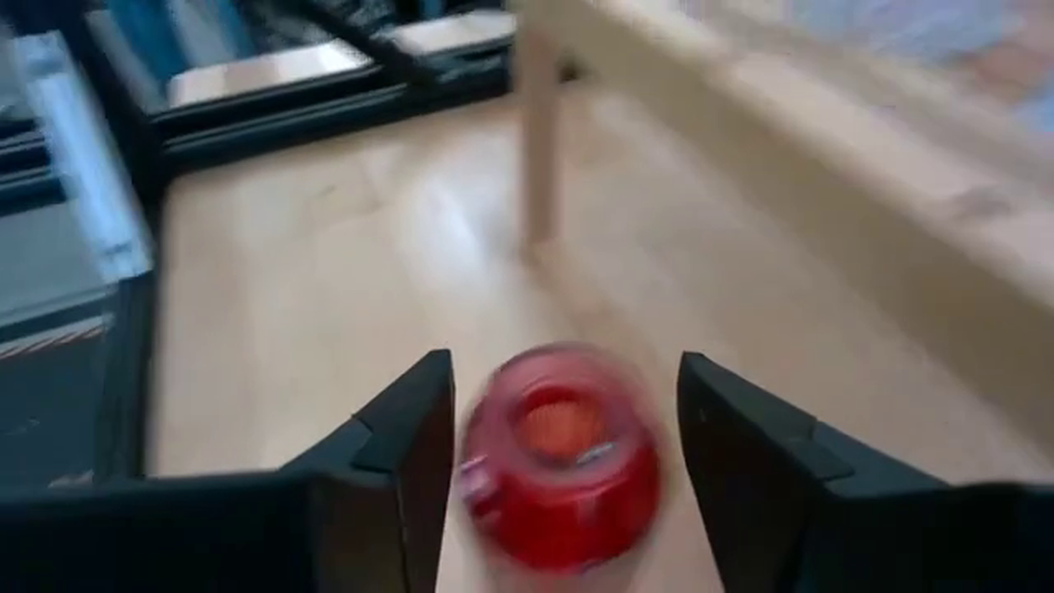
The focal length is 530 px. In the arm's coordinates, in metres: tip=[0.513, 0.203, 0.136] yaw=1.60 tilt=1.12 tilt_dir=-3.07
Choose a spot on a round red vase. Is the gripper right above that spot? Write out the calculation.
Round red vase: pixel (524, 470)
Going straight down, the gripper lands at: (576, 397)
Offset right in the image ≈ -0.010 m
Offset up in the image ≈ -0.016 m
Image right, in the arm's axes = (cos(yaw), sin(yaw)) = (cos(1.60), sin(1.60)) = (-0.029, 1.000)
Image up, in the arm's axes = (-sin(yaw), cos(yaw)) = (-1.000, -0.029)
Move = offset right * image right + offset up * image up = -0.010 * (-0.029, 1.000) + (-0.016) * (-1.000, -0.029) = (0.016, -0.010) m
New position = tip + move = (0.513, 0.203) + (0.016, -0.010) = (0.529, 0.193) m
Length of the move = sqrt(0.016^2 + (-0.010)^2) = 0.019 m
Lined up (within 0.02 m)? 0.019 < 0.02, so yes
